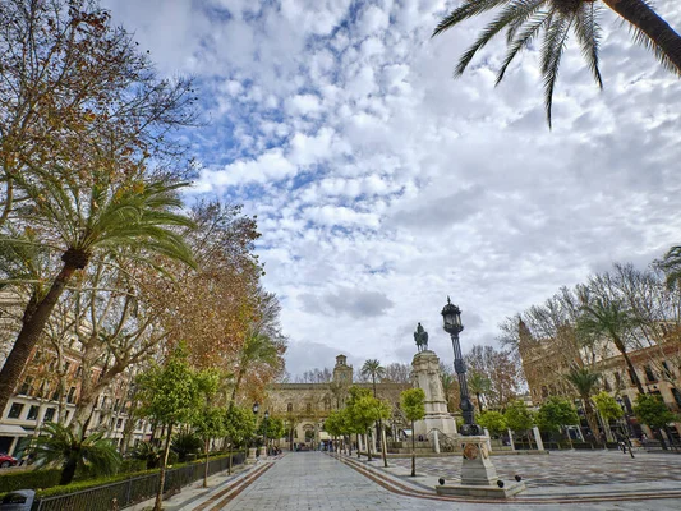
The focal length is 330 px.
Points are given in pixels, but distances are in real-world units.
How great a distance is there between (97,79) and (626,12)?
10406mm

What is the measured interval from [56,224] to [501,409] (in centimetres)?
4258

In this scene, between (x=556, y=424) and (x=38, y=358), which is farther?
(x=556, y=424)

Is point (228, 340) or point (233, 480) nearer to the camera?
point (228, 340)

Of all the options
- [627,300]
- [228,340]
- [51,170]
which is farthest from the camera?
[627,300]

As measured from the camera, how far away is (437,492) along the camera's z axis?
10450mm

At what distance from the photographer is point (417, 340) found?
120 feet

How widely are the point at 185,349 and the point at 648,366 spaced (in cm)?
4694

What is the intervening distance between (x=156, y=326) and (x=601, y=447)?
38.3 meters

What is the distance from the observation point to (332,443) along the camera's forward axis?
181 ft

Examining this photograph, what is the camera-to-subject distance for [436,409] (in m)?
29.2

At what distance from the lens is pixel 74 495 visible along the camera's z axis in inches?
264

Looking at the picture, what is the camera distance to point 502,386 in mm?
39799

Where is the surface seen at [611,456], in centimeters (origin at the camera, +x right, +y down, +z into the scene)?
(1793, 1336, 2205)

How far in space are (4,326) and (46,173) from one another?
10.4 m

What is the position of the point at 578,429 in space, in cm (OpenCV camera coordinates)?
(2735, 2013, 3832)

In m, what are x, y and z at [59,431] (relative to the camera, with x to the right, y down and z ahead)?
(-7.77, 4.86, 9.14)

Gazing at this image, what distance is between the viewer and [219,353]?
41.2 feet

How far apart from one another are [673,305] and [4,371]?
34.1 metres

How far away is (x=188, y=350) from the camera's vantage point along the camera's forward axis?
11279 mm

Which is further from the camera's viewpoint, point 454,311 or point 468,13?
point 454,311

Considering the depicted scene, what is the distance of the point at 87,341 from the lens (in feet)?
44.5

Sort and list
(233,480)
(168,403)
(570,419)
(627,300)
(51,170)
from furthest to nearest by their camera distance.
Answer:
(570,419), (627,300), (233,480), (168,403), (51,170)
